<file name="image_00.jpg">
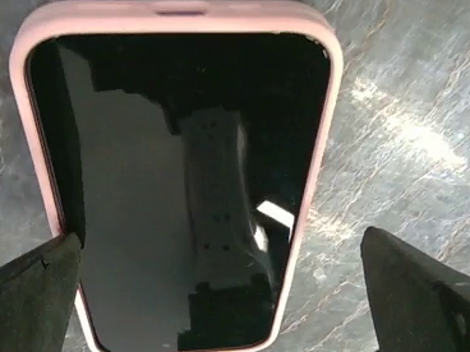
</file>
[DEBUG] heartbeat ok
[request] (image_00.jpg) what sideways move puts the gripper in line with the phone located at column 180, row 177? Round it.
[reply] Left by 1 centimetre
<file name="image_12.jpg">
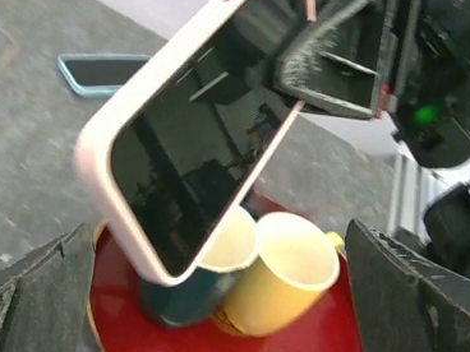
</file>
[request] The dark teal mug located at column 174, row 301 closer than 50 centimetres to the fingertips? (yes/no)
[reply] Yes
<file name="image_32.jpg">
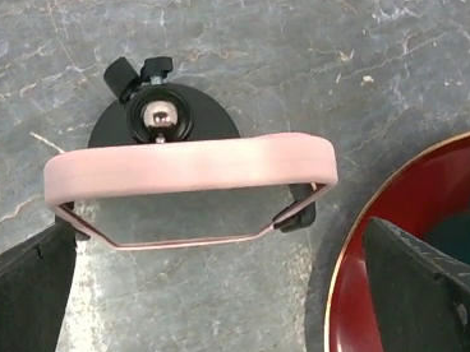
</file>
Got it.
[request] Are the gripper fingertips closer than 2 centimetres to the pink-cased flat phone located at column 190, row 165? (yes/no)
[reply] No
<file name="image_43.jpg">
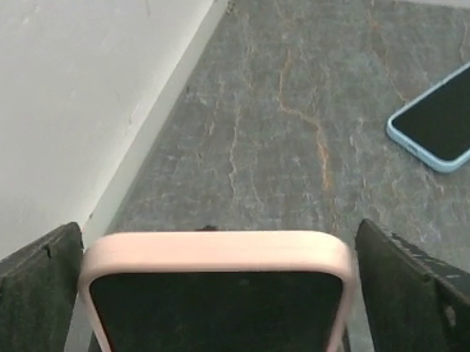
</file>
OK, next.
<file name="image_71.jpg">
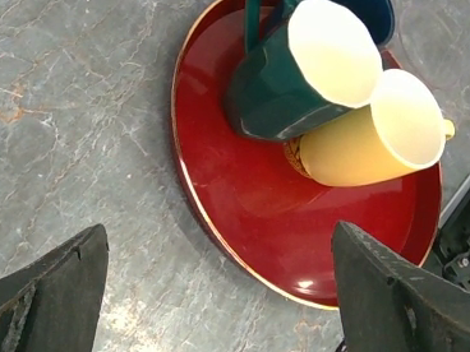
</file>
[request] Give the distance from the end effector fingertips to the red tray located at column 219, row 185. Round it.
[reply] Around 25 centimetres
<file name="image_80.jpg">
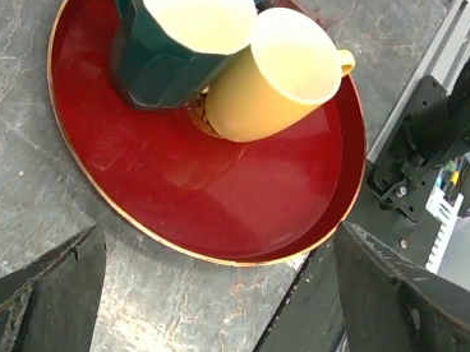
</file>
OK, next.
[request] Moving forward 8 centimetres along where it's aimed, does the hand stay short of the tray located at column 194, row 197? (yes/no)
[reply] Yes
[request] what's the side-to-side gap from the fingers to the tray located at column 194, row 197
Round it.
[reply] Left by 2 centimetres
